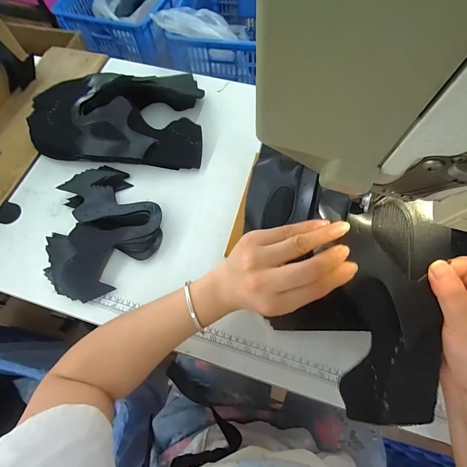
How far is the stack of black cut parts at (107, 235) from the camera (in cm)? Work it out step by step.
Opposite edges: (100, 166), (100, 296)
Actual size ≈ 21.1 cm
Size in the image = 296 − 166 = 130 px
Focal length ≈ 280 px
Distance = focal length × actual size ÷ size in the image = 280 × 21.1 ÷ 130 = 45.4 cm
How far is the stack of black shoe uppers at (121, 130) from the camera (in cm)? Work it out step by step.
Opposite edges: (27, 121), (200, 127)
Actual size ≈ 32.0 cm
Size in the image = √((200 − 27)² + (127 − 121)²) = 173 px
Distance = focal length × actual size ÷ size in the image = 280 × 32.0 ÷ 173 = 51.8 cm
